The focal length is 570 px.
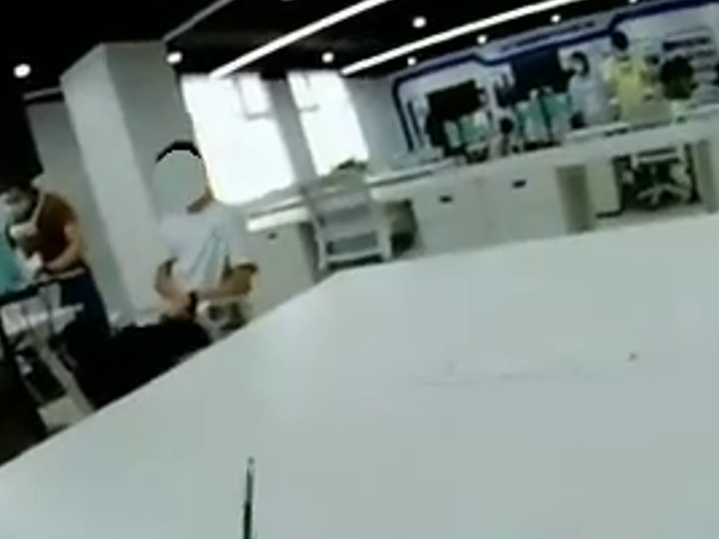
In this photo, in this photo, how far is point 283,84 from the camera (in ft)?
18.879

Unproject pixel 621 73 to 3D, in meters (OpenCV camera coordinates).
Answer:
(2.612, -1.863, 4.872)

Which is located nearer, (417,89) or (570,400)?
(570,400)

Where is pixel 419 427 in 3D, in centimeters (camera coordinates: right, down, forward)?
(5.8, 14.1, 49.8)

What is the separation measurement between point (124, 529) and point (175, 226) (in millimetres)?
1972

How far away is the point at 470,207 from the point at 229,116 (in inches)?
138.56

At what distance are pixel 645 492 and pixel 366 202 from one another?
286.5 centimetres

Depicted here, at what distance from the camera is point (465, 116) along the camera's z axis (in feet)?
18.148

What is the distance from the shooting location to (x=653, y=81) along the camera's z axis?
15.558 feet

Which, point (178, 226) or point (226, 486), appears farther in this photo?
point (178, 226)

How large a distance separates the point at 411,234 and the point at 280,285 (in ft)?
2.825

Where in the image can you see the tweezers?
[245, 524]

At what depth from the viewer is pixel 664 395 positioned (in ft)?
1.392

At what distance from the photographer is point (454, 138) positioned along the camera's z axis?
18.445 ft

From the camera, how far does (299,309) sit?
3.457 feet

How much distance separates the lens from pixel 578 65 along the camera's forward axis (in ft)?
17.018

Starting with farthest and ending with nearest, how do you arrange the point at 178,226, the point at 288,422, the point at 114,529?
the point at 178,226 → the point at 288,422 → the point at 114,529

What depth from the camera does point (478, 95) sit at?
17.912 ft
